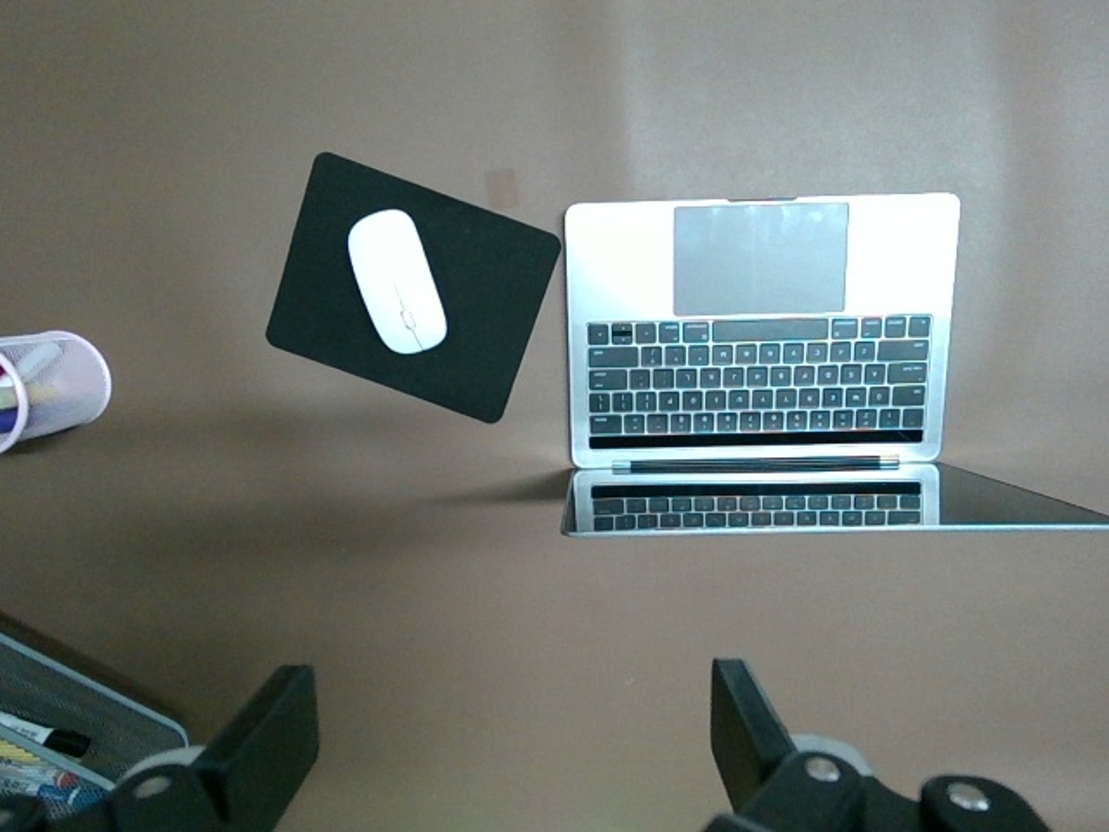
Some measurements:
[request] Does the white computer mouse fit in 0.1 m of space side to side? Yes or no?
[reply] yes
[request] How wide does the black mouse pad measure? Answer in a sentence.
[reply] That'd be about 0.206 m.
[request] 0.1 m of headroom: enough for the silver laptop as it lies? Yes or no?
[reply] no
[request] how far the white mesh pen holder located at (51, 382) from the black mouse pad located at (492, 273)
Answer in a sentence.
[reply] It's about 0.353 m.
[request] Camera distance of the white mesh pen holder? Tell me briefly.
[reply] Looks like 0.516 m.
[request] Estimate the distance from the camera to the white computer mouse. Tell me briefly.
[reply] Close to 0.516 m.
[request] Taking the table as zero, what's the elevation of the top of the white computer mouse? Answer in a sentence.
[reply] It reaches 0.024 m.
